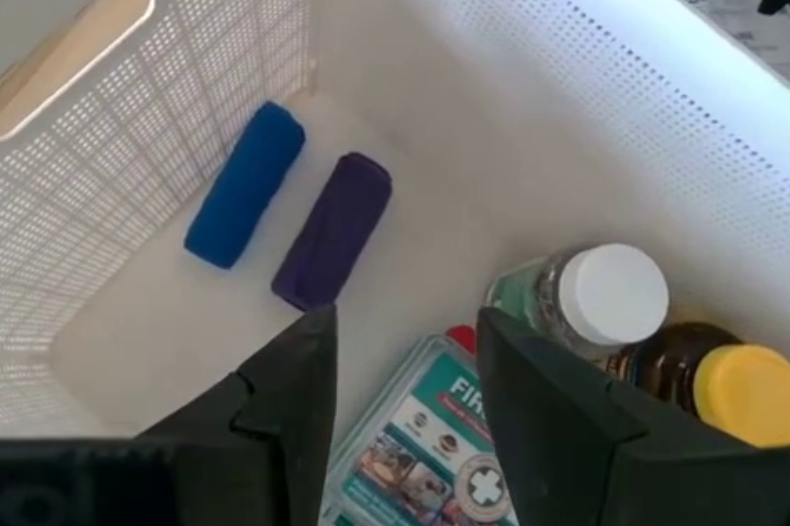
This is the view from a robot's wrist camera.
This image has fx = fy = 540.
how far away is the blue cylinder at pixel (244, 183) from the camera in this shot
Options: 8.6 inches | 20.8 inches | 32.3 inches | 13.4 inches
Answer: 13.4 inches
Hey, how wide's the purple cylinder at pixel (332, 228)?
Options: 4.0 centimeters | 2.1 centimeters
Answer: 4.0 centimeters
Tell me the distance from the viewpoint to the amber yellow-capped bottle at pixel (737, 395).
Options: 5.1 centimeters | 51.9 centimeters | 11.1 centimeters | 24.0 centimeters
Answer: 24.0 centimeters
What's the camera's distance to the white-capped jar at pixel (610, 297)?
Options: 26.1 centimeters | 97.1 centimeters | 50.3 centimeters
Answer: 26.1 centimeters
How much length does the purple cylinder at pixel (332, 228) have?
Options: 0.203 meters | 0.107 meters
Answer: 0.107 meters
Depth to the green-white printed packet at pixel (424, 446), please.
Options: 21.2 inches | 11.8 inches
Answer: 11.8 inches
